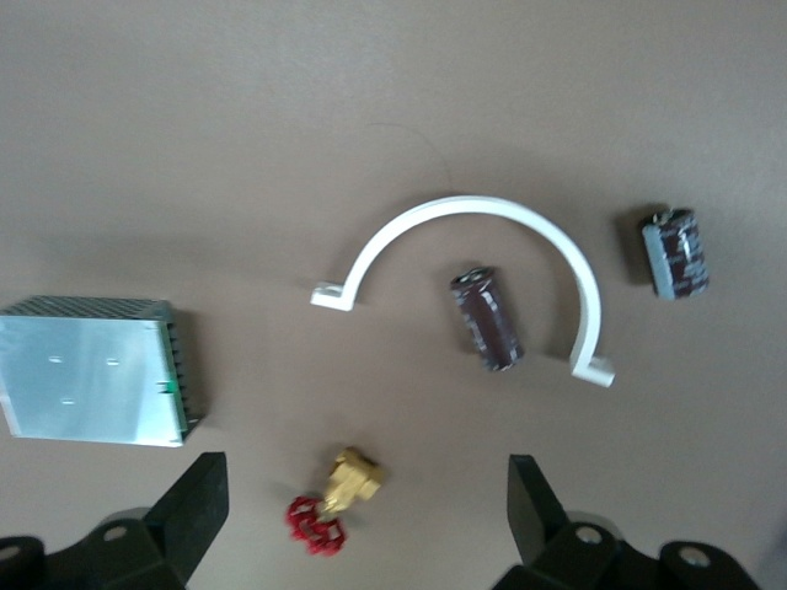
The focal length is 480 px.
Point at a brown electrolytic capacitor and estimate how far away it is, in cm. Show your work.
Location: (476, 294)
Edges: (469, 271), (505, 369)
Span in the image = sqrt((505 - 469)^2 + (369 - 271)^2) = 104 px
Real span: about 6.7 cm
Distance = focal length * real span / span in the image = 480 * 6.7 / 104 = 30.9 cm
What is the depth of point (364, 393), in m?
0.351
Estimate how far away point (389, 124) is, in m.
0.286
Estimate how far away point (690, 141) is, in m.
0.274
